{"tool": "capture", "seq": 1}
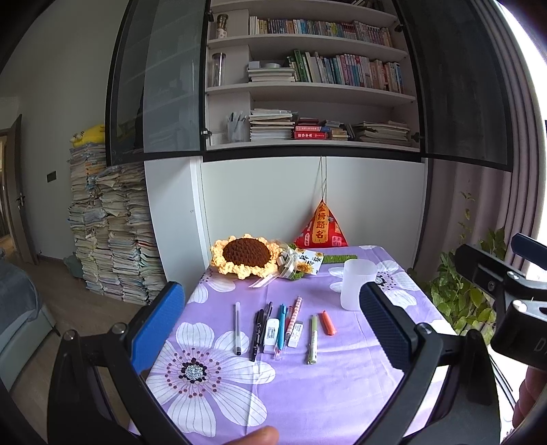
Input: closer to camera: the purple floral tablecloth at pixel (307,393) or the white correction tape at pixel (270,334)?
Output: For the purple floral tablecloth at pixel (307,393) versus the white correction tape at pixel (270,334), closer to the camera is the purple floral tablecloth.
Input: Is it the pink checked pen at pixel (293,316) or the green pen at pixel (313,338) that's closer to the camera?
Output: Depth-wise, of the pink checked pen at pixel (293,316) and the green pen at pixel (313,338), the nearer is the green pen.
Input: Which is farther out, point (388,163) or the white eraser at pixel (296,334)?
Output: Of the pair point (388,163) and the white eraser at pixel (296,334), the one farther out is point (388,163).
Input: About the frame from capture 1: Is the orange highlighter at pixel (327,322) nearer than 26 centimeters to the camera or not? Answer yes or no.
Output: No.
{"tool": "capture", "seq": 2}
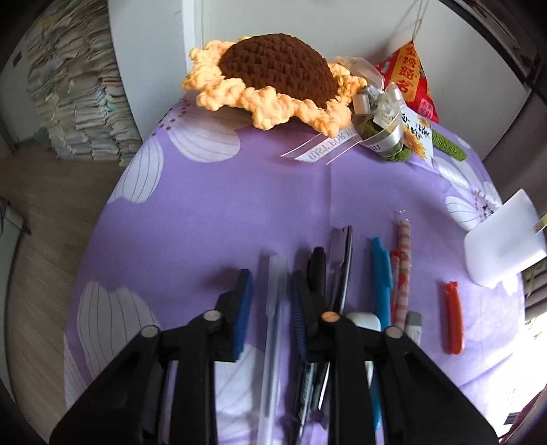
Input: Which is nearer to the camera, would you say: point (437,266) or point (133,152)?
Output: Of point (437,266) and point (133,152), the lower depth value goes to point (437,266).
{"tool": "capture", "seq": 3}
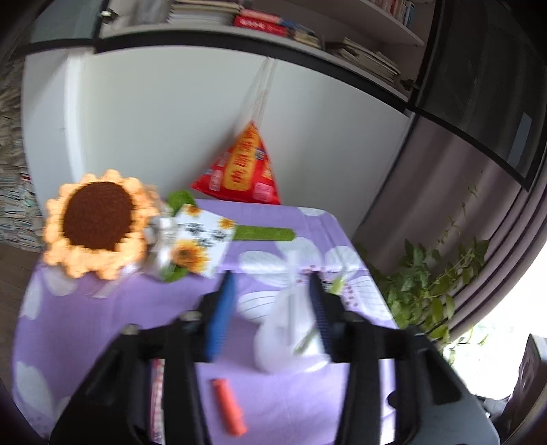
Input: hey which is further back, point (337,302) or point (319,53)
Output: Looking at point (337,302) and point (319,53), the one further back is point (319,53).
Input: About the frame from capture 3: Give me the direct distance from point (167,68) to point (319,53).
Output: The segment joining point (167,68) and point (319,53) has a length of 39.2 centimeters.
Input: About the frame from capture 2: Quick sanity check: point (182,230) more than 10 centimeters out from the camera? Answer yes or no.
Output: Yes.
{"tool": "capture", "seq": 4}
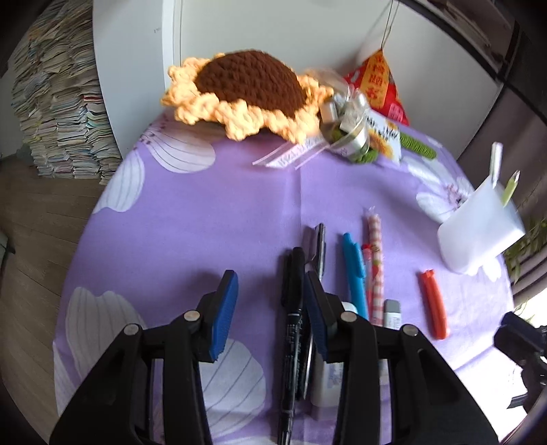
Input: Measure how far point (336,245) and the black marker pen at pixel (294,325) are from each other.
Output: Taking depth into account, point (336,245) and the black marker pen at pixel (294,325) are 7.3 centimeters apart.
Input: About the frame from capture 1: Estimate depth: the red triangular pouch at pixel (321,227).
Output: The z-distance from the camera to the red triangular pouch at pixel (321,227) is 76.4 centimeters.
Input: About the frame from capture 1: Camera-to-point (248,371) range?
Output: The range from the camera to point (248,371) is 27.6 centimeters.
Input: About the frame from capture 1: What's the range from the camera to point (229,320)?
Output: The distance from the camera to point (229,320) is 39.4 centimeters.
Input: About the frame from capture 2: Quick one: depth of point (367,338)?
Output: The distance between the lens and point (367,338) is 6.6 centimeters.
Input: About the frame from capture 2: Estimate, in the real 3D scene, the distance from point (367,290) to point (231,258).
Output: Point (367,290) and point (231,258) sit about 9.5 centimeters from each other.
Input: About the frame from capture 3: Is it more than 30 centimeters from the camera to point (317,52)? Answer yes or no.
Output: Yes.
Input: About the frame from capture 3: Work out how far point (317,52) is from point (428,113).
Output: Point (317,52) and point (428,113) sit about 41.7 centimeters from each other.
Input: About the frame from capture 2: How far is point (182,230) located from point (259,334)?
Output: The direct distance between point (182,230) and point (259,334) works out to 8.5 centimeters.
